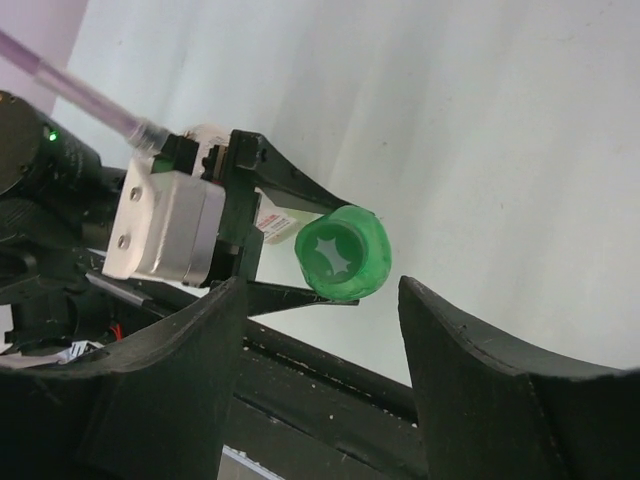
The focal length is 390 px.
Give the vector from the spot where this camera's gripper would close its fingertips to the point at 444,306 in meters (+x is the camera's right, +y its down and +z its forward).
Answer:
(0.035, 0.001, -0.038)

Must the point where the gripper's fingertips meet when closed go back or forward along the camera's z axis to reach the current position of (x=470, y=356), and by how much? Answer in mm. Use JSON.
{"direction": "back", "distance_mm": 71}

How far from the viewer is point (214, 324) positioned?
11.1 cm

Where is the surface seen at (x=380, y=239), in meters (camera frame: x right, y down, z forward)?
(0.032, -0.002, 0.222)

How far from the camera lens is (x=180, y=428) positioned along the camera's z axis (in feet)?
0.282

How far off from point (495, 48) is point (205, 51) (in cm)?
38.8

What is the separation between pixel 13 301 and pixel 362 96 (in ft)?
1.286

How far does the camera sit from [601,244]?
0.366 m

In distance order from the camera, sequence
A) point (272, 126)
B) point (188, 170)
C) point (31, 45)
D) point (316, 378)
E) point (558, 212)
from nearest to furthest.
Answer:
1. point (188, 170)
2. point (558, 212)
3. point (316, 378)
4. point (272, 126)
5. point (31, 45)

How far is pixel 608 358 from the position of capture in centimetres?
35.4

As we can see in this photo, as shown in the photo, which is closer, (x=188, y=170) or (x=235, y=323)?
(x=235, y=323)

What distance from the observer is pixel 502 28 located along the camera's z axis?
42.0 centimetres

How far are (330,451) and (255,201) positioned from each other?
0.312 m

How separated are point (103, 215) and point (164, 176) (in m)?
0.097

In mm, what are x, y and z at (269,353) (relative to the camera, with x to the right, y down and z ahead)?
(-66, 134, 471)

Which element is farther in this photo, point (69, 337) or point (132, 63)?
point (132, 63)

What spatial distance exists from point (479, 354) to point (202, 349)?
67 mm

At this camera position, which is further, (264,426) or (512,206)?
(264,426)

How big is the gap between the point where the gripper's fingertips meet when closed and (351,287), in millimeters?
72

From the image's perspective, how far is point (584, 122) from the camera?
1.254ft

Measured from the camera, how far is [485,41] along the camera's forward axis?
1.393ft

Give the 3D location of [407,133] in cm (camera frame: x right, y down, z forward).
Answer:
(9.4, -12.4, 44.3)

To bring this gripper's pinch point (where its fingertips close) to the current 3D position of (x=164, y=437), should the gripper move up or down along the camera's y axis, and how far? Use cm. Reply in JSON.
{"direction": "down", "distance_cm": 2.3}

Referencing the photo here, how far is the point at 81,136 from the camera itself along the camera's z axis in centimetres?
62.3

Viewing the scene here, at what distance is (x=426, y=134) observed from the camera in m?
0.435

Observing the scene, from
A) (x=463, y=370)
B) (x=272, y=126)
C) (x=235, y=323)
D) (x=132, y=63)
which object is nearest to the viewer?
(x=463, y=370)

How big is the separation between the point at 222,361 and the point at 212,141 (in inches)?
8.95
